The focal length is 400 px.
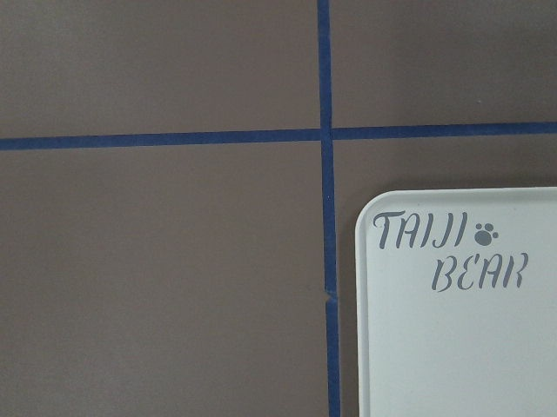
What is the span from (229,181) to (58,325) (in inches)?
7.48

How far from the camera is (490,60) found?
0.335m

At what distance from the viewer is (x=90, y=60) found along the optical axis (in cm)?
33.6

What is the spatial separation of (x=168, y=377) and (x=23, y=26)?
0.319 metres

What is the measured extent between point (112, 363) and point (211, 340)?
0.086 metres

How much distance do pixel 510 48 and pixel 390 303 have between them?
0.235m

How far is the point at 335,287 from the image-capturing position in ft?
1.117

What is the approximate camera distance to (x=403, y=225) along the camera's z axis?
1.102ft

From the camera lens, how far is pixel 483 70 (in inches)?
13.19

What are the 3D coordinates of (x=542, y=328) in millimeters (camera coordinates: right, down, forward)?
(222, 99, 338)

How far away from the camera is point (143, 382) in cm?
34.4

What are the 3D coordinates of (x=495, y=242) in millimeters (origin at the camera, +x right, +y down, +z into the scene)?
(180, 27, 336)

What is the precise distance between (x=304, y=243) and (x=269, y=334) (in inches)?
3.26

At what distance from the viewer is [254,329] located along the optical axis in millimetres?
342

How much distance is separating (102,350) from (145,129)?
19.1 centimetres

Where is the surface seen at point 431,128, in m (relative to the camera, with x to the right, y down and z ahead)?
(0.127, -0.069, 0.336)

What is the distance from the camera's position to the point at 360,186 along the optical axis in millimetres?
338

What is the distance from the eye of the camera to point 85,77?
33.6 cm
